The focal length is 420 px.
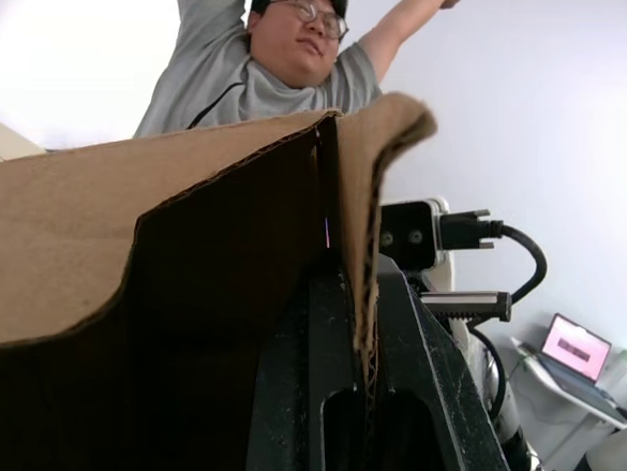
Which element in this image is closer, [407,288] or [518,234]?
[407,288]

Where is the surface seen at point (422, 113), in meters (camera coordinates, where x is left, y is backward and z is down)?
(-0.017, -0.064, -0.019)

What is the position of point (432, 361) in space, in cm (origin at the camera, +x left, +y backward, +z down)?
(-1.8, -6.6, 1.9)

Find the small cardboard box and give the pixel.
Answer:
[121, 293]

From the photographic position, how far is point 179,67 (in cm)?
89.6

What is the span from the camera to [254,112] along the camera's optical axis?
86.7 centimetres

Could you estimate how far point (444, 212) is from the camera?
0.790 feet

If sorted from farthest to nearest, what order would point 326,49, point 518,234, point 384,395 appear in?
1. point 326,49
2. point 518,234
3. point 384,395

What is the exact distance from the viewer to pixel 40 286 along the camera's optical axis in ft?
0.202

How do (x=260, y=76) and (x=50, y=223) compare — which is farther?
(x=260, y=76)

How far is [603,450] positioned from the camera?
335 millimetres

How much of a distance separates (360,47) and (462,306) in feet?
2.747

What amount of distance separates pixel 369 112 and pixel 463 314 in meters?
0.152

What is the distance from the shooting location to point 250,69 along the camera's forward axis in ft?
2.841

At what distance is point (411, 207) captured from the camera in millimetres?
240

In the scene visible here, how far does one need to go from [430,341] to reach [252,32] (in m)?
0.921

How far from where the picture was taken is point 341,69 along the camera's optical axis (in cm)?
89.7
